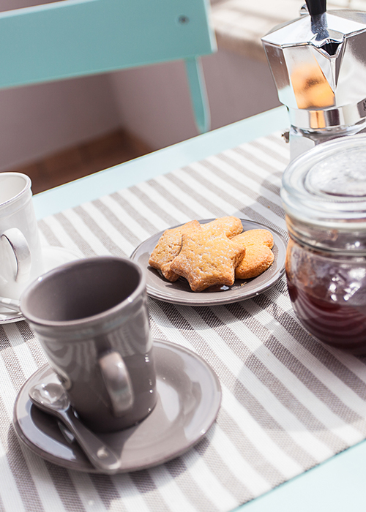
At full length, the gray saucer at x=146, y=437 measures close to 5.6 inches.
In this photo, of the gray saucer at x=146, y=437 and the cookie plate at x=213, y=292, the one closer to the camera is the gray saucer.
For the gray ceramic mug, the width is 2.8 inches.
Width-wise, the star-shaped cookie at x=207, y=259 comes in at 2.5 inches.
